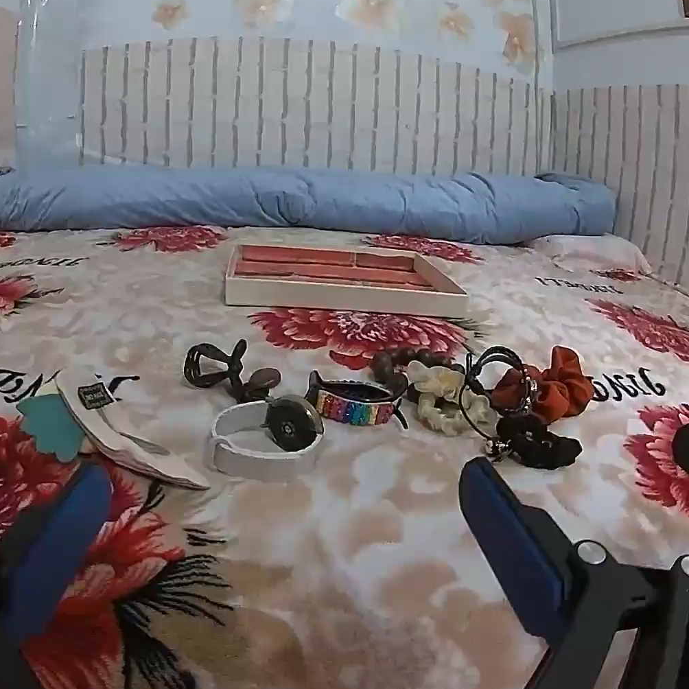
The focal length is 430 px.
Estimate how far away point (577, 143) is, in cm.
118.7
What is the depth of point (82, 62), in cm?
115.1
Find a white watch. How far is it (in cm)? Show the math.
Pixel: (296, 427)
Endpoints: (209, 438), (322, 438)
Span in pixels = 322 - 209 = 113 px
True span ≈ 7.3 cm
Depth = focal length · true span / span in pixels = 430 · 7.3 / 113 = 27.8 cm
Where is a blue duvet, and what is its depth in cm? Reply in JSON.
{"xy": [497, 210], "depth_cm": 103.2}
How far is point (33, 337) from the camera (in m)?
0.41
